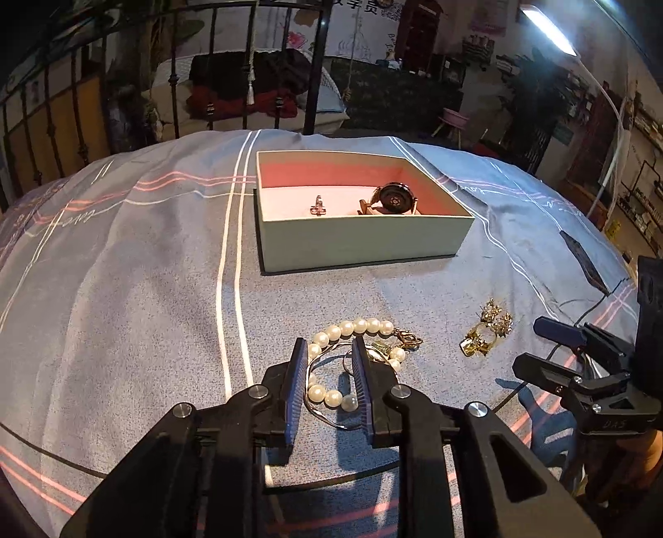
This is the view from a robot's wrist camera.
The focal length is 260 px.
**Question:** From the camera, how far is pixel (243, 411)?
**Answer:** 6.6 cm, roughly.

**Question:** Give the pixel coordinates of the box.
**Answer:** (360, 244)

**Question:** What's the range from the camera to pixel (363, 118)?
**Answer:** I'd estimate 214.3 cm.

